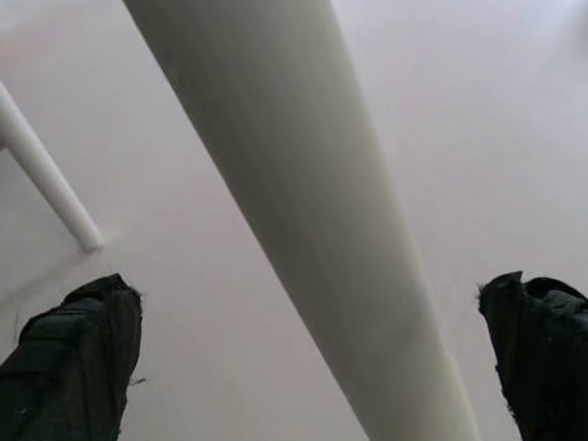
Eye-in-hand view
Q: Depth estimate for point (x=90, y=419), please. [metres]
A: Looks like 0.074 m.
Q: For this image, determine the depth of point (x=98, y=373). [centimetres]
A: Its depth is about 7.9 cm.
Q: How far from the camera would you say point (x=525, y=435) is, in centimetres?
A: Looks like 9.1 cm.
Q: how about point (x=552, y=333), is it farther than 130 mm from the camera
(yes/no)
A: No
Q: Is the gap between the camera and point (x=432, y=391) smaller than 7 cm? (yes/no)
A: No
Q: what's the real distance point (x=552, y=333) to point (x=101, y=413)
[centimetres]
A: ~6.9 cm
